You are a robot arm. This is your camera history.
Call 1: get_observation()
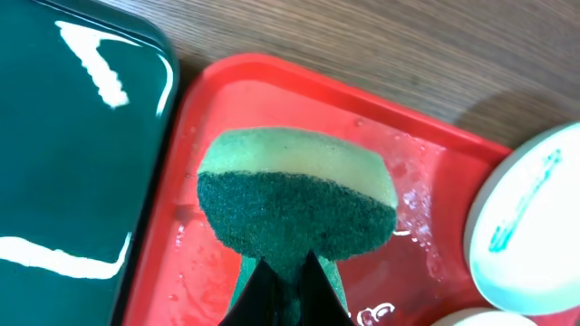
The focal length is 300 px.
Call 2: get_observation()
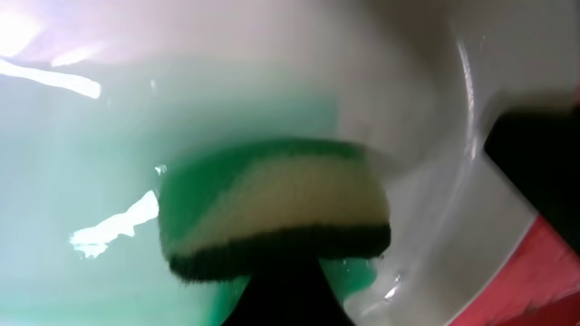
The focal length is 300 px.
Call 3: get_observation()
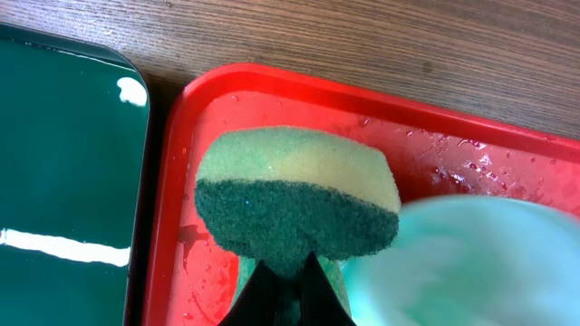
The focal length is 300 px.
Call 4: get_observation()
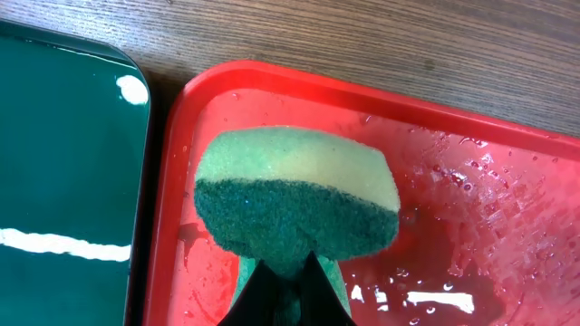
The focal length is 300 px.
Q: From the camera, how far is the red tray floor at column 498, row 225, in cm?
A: Approx. 22.9cm.
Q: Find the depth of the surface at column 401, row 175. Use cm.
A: Approx. 20.9cm.
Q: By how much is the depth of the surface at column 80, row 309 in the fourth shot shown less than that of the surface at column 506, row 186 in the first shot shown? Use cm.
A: 3.5cm.
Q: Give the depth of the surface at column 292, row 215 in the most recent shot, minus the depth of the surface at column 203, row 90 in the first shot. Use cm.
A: -10.0cm.
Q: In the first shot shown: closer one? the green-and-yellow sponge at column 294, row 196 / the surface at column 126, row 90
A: The green-and-yellow sponge at column 294, row 196.
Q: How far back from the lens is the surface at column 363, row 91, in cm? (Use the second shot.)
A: Approx. 7.1cm.
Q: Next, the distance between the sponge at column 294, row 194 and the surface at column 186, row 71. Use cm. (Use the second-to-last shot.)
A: Approx. 13.6cm.
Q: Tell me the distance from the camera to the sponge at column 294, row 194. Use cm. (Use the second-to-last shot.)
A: Approx. 7.8cm.
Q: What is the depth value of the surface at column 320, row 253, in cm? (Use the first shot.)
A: Approx. 8.4cm.
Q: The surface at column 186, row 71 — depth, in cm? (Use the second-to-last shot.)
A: Approx. 17.8cm.
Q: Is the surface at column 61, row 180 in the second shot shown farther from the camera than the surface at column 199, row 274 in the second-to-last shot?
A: No.
